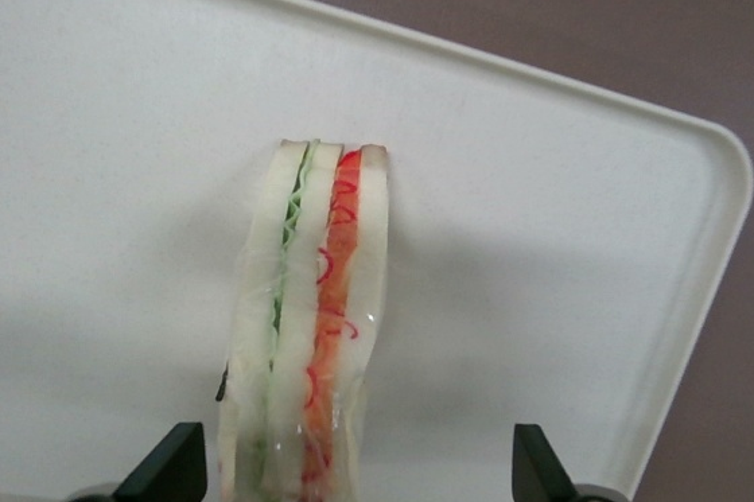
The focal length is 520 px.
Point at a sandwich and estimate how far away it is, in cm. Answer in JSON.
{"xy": [307, 339], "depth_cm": 17.5}
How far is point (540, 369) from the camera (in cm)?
26.9
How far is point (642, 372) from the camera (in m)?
0.28
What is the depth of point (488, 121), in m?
0.23
